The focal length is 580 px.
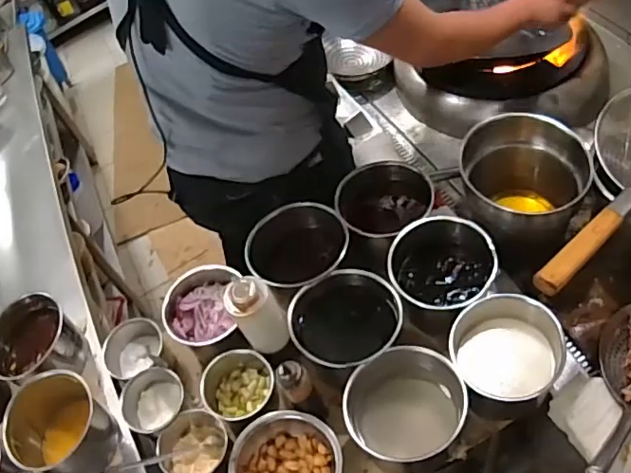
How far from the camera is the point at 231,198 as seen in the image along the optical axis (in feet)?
3.390

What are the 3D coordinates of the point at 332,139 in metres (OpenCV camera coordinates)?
(0.030, -0.179, 1.060)

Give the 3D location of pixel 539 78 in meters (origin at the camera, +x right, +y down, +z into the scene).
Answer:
(0.477, -0.355, 1.165)

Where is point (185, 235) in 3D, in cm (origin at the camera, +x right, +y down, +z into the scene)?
(-46.9, -0.9, 208.2)

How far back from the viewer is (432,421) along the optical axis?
0.828 meters

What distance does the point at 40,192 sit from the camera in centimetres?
125.2

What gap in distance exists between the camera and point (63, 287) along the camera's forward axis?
1.069m

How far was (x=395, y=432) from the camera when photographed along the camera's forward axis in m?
0.821

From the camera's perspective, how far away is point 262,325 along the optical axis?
856 millimetres

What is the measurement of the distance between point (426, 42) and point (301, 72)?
0.207m

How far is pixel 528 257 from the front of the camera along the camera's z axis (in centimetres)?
95.0

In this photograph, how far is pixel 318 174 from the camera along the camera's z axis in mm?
1056

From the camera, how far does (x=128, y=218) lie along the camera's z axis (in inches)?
86.02
